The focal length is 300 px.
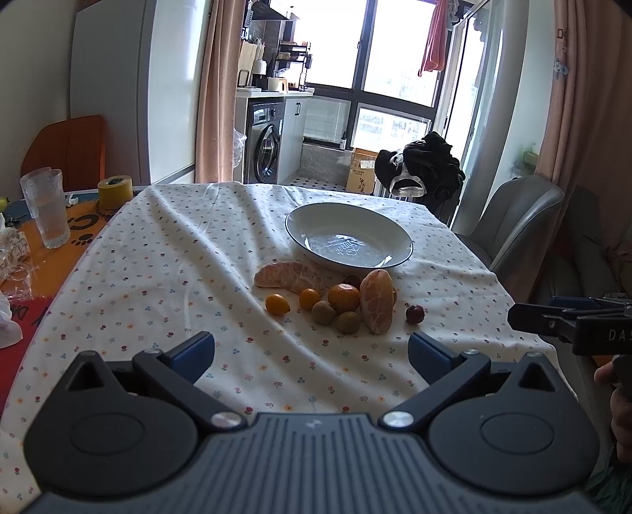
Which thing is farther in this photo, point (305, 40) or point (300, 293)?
point (305, 40)

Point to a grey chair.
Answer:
(517,221)

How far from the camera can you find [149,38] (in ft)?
2.202

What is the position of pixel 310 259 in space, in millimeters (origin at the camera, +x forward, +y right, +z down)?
(444, -4, -6)

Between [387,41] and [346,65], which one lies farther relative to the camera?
[346,65]

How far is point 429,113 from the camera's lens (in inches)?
96.54

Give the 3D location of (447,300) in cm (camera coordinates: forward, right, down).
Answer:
(41.0, 20.4, 5.6)

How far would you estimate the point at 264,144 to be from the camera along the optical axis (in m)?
1.905

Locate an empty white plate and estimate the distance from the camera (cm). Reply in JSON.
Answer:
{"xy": [349, 221], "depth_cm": 53.2}

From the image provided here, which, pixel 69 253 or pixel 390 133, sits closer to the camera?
pixel 69 253

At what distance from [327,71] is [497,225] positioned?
233.9cm

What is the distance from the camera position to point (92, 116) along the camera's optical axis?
0.823m

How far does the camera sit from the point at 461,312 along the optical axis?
1.277ft

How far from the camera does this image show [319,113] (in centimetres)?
278.1

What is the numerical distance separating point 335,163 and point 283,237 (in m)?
2.636

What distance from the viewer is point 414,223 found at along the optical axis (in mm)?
619

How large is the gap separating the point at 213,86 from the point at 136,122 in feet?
1.399

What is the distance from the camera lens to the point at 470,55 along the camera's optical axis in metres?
1.606

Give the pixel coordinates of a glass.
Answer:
[45, 205]

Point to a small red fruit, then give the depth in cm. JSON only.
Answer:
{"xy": [414, 314], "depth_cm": 35.3}

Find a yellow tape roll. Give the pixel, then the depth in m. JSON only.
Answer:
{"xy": [114, 192], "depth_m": 0.489}

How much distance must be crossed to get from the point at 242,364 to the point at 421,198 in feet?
4.229
